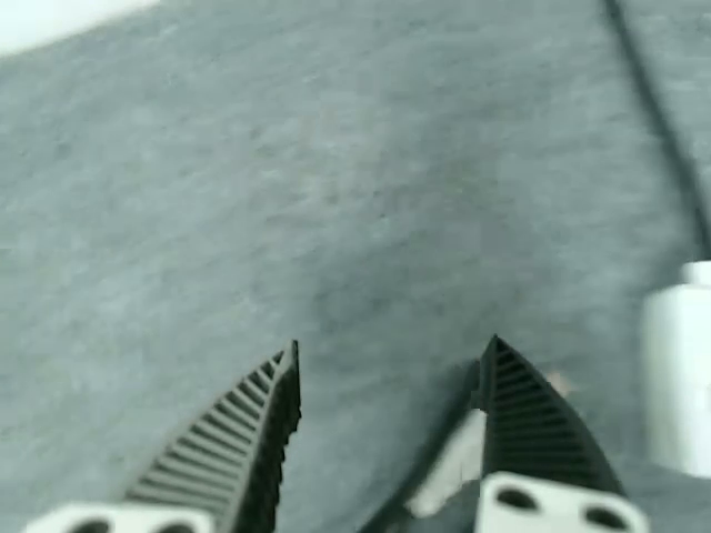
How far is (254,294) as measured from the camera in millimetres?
169

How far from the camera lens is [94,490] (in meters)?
0.158

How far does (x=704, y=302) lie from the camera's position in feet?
0.441

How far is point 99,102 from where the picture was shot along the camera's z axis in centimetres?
19.6

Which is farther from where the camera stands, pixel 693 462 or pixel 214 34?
pixel 214 34

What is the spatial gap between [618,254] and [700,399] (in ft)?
0.160

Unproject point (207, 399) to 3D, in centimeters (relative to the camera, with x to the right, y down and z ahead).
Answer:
(-4.7, 4.2, 16.1)

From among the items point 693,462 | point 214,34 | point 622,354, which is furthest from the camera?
point 214,34

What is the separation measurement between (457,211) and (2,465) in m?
0.172

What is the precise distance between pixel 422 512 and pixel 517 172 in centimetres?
11.0

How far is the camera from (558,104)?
17.4cm

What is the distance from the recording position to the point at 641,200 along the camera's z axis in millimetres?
162

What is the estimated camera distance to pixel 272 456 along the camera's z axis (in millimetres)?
97

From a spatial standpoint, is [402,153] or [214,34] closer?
[402,153]

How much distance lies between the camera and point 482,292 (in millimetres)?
160

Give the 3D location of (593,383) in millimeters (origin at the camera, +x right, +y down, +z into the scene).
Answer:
(72, 35, 150)

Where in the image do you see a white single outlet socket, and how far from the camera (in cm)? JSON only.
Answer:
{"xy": [678, 378], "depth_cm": 13.0}

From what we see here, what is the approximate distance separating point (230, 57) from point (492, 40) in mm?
99
